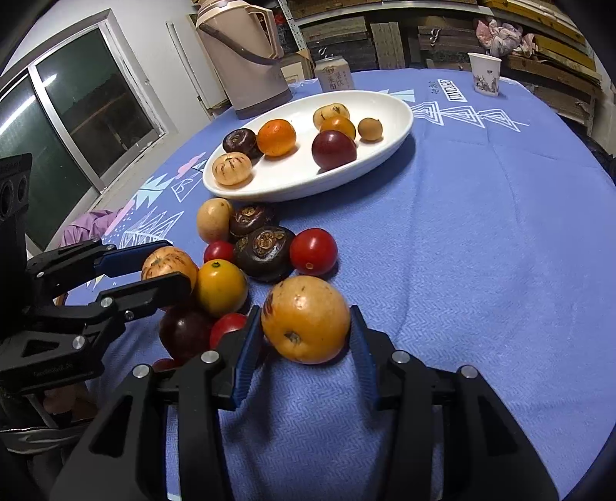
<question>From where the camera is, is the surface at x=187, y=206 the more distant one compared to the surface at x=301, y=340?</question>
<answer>yep</answer>
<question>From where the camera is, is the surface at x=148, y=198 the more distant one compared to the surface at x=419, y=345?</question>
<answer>yep</answer>
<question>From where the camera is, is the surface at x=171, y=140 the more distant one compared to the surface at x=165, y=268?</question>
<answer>yep</answer>
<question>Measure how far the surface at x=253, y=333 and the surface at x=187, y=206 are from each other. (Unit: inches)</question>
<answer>10.0 in</answer>
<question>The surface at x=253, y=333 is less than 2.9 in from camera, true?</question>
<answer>nope</answer>
